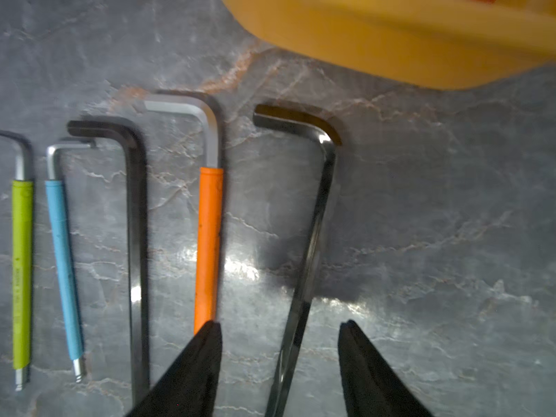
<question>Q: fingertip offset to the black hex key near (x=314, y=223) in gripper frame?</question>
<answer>right by 1.9 centimeters; up by 2.7 centimeters; forward by 4.0 centimeters</answer>
